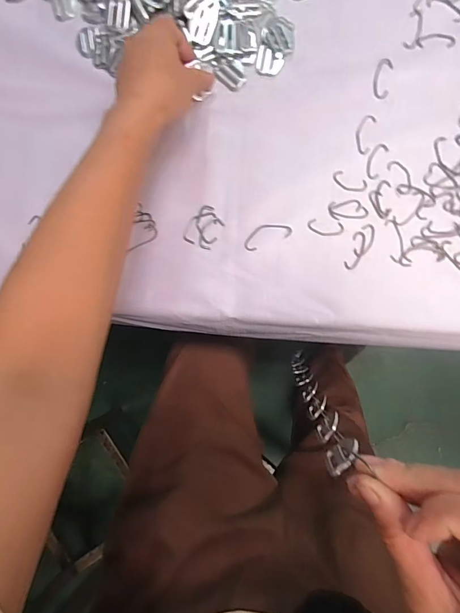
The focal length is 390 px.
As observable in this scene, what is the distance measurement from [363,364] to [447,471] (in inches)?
37.28

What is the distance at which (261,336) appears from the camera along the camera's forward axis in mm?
397

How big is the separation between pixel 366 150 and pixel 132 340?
3.594ft

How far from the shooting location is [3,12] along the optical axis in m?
0.413

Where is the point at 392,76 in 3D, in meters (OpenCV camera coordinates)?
(0.155, -0.218, 0.369)

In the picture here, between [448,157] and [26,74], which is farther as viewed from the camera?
[26,74]

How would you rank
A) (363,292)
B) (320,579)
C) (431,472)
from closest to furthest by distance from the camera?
(431,472) → (363,292) → (320,579)

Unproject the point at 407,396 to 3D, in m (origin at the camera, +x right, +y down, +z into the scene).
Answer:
(0.503, 0.256, 1.098)

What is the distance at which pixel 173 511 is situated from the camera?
1.339ft

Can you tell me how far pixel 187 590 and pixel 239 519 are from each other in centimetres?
8.0

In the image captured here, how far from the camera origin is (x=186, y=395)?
0.488 m

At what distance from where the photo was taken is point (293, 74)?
0.380 m

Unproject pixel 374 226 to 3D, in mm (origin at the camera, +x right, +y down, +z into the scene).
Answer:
(135, -75, 362)

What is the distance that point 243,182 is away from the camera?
37.7 centimetres

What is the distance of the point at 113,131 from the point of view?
278 mm

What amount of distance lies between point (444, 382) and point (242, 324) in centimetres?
94.1

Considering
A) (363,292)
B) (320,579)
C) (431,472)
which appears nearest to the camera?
(431,472)

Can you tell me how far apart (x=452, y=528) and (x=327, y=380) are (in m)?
0.776

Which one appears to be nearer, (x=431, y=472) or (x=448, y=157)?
(x=431, y=472)

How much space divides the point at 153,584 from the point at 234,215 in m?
0.370

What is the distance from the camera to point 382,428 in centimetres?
109.3

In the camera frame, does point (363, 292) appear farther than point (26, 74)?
No

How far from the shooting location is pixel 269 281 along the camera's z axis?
368 mm
